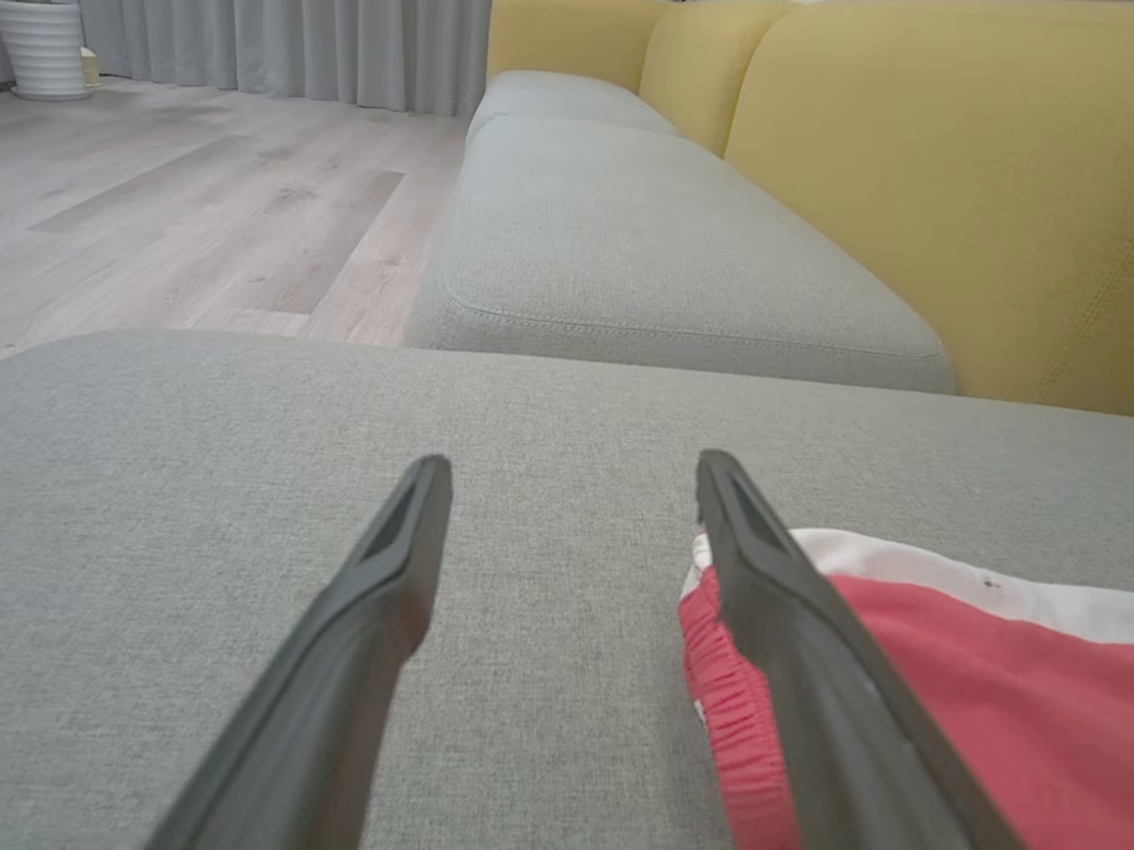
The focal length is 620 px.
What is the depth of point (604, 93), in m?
2.09
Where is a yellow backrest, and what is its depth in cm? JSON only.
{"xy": [1093, 166], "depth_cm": 54.7}
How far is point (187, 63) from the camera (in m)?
3.19
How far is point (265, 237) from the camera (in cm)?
152.8
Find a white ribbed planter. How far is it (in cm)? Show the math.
Pixel: (40, 26)
Edge pixels: (8, 51), (82, 43)
Apparent span = √((82 − 8)² + (51 − 43)²) = 74 px
Actual span ≈ 27.9 cm
Depth = focal length × actual span / apparent span = 620 × 27.9 / 74 = 233.8 cm
